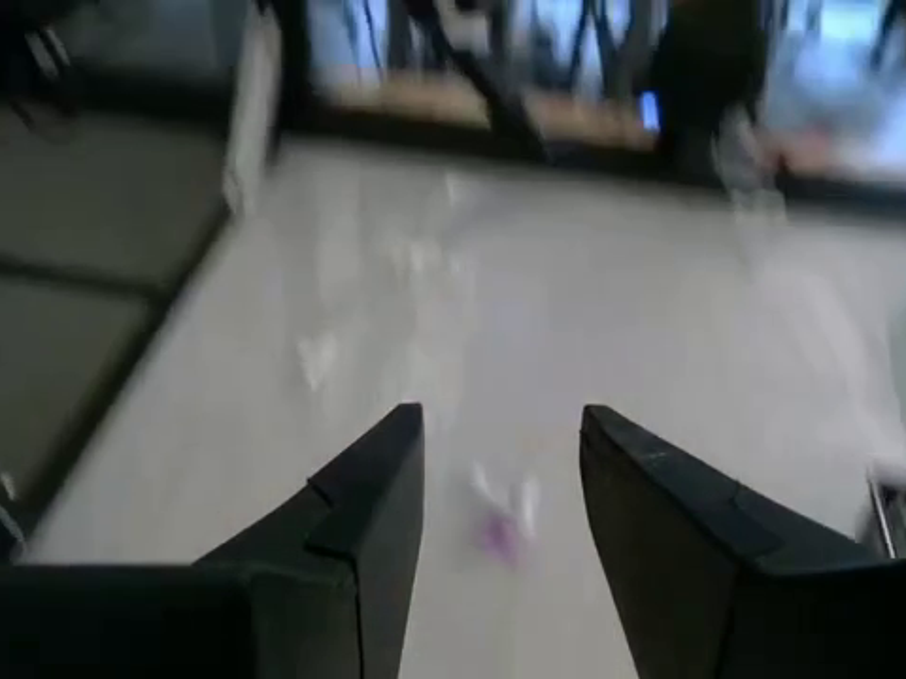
> How far in front of the end effector tip, along its axis, is the purple trinket near column 501, row 529?
About 14.4 centimetres
> Seen from my wrist camera, is the purple trinket near column 501, row 529 above or below my line, and how far?
Down by 13.3 centimetres
